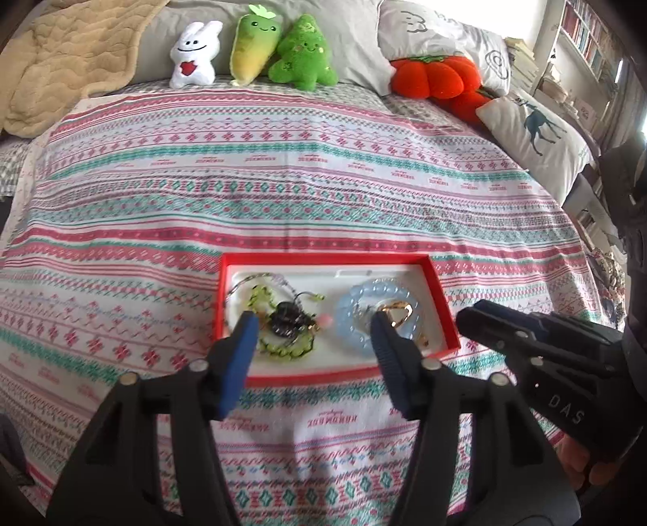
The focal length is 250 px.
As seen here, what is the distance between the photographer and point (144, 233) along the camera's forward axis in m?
0.221

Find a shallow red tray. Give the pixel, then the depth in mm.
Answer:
(324, 259), 198 mm

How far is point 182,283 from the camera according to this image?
0.677 feet

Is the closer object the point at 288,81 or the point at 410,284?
the point at 410,284

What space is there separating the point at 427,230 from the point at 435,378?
267mm

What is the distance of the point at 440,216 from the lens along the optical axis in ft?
1.074

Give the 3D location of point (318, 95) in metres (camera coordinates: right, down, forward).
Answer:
(0.013, -0.350, 0.466)

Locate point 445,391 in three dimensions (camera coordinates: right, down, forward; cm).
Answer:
(4.2, 4.3, 6.2)

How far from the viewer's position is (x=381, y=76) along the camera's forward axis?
59.3 cm

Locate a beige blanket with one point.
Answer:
[72,60]

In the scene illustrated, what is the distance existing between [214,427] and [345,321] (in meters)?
0.134

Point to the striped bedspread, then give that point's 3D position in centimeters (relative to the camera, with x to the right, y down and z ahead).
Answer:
[282, 182], at (-3.5, -8.6, 28.4)

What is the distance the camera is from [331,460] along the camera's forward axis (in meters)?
0.145

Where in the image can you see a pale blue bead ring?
(356, 307)

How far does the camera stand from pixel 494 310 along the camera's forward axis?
13.0cm

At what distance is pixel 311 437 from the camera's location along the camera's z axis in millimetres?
155

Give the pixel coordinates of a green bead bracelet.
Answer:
(282, 350)

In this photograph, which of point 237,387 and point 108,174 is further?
point 108,174

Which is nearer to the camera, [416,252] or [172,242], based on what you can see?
[172,242]

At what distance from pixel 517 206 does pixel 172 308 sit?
559mm

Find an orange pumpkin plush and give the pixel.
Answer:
[436,76]

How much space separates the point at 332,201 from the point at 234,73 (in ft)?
1.404

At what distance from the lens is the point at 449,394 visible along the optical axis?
6.0 centimetres
